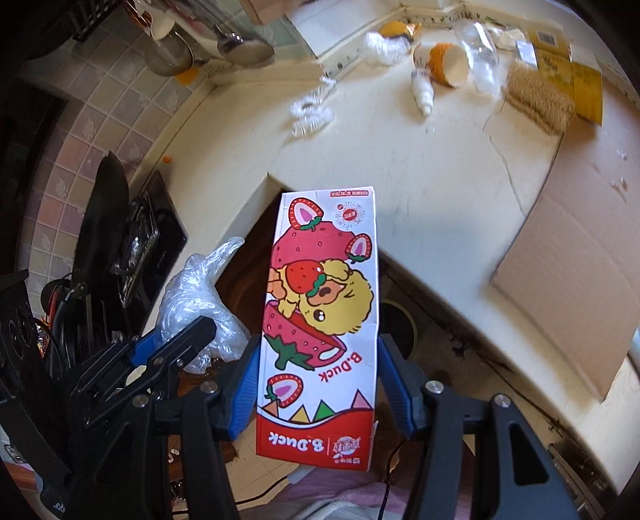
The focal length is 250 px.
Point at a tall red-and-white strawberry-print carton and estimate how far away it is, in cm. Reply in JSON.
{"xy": [316, 381], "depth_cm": 9.6}
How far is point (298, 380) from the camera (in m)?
0.10
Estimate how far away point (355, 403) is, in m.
0.09
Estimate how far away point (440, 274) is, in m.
0.18
